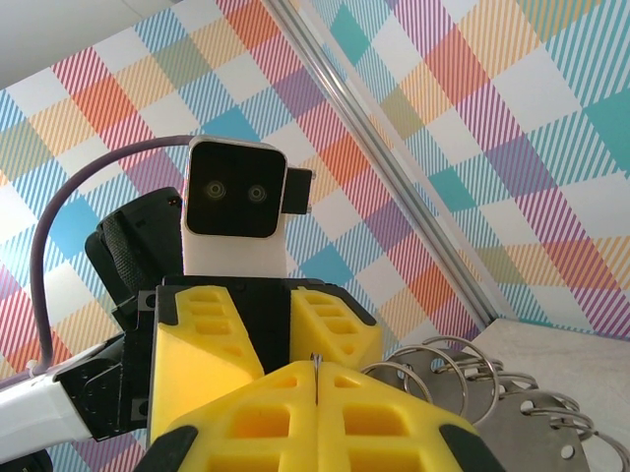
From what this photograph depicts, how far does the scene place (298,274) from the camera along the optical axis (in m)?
0.803

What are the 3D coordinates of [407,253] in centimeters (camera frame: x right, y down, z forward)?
(21.5, 3.5, 86.1)

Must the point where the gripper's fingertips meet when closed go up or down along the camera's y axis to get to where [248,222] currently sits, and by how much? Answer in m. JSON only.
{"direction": "up", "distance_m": 0.042}

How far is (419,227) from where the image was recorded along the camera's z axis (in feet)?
2.833

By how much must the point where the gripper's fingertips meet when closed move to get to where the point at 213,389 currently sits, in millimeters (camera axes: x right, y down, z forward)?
(-26, 4, 6)

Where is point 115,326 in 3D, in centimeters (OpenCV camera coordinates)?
(-36.6, 16.9, 72.2)

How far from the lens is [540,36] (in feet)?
1.425

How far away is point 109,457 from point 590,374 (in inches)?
31.87

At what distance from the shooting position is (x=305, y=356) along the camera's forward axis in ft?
0.471

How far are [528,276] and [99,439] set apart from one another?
2.294 ft

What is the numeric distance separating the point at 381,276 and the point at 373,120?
0.337 metres

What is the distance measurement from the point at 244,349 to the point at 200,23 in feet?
2.833

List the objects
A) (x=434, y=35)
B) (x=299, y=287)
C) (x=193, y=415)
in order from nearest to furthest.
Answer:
(x=193, y=415), (x=299, y=287), (x=434, y=35)

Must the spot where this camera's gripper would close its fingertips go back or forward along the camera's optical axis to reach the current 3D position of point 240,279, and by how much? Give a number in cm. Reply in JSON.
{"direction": "forward", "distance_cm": 8.2}

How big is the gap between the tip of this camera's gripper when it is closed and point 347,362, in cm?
2.0

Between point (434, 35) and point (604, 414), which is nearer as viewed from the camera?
point (604, 414)

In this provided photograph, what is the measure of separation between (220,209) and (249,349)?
0.273 feet

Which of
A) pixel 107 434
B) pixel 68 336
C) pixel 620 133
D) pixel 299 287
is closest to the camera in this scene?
pixel 299 287

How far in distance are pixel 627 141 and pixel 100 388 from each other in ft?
1.828

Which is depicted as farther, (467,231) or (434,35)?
(467,231)

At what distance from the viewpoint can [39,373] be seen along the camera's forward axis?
29.3 centimetres

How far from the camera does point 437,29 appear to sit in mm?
548

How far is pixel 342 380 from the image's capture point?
0.081m

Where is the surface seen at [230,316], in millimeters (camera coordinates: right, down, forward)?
(-26, 26, 129)

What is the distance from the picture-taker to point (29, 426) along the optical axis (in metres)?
0.282

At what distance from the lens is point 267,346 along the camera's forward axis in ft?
0.574

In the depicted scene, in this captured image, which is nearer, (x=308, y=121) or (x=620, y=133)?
(x=620, y=133)
